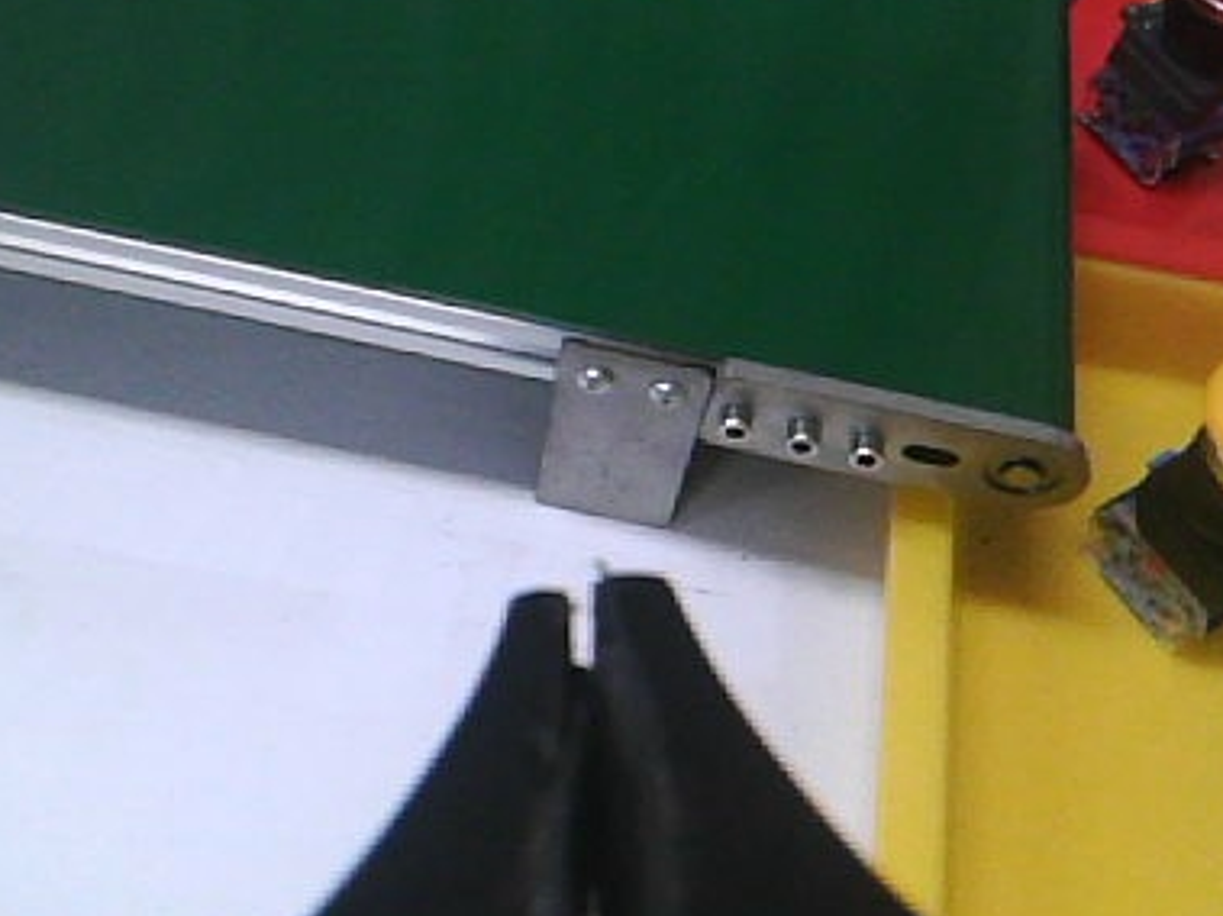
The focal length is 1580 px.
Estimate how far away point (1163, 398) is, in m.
0.423
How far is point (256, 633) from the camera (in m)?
0.362
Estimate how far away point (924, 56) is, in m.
0.395
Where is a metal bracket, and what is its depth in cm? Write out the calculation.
Location: (627, 408)
Opposite edges: (551, 418), (690, 448)
Apparent size = √((690 − 551)² + (448 − 418)²) = 142 px
True size ≈ 3.2 cm
Depth = focal length × true size ÷ apparent size = 1580 × 3.2 ÷ 142 = 35.6 cm
